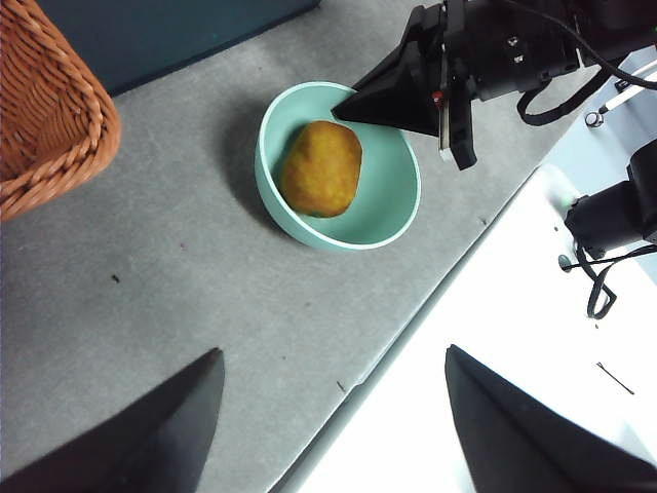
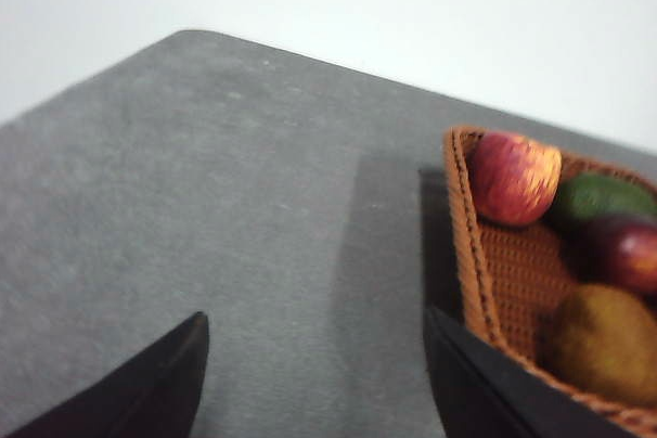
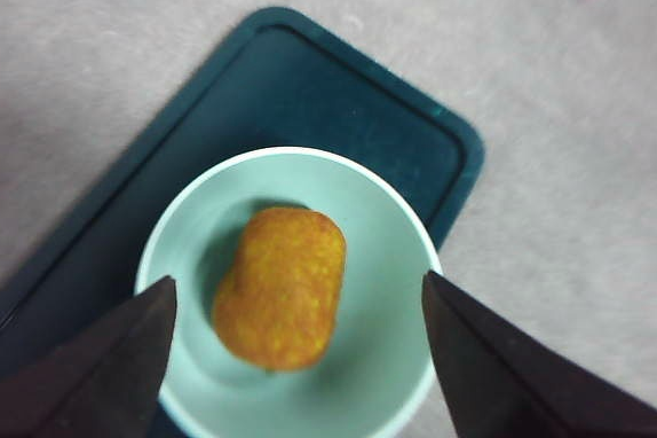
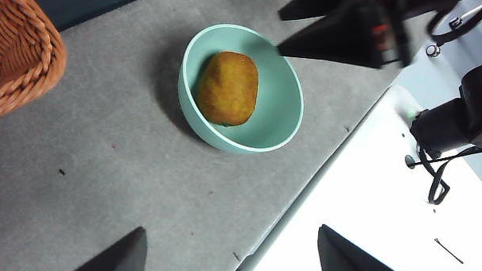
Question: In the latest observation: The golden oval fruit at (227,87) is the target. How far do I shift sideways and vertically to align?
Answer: 6 millimeters left, 11 millimeters up

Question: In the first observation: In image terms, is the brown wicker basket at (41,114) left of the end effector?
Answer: yes

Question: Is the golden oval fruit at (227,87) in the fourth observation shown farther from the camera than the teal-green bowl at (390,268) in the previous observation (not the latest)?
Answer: yes

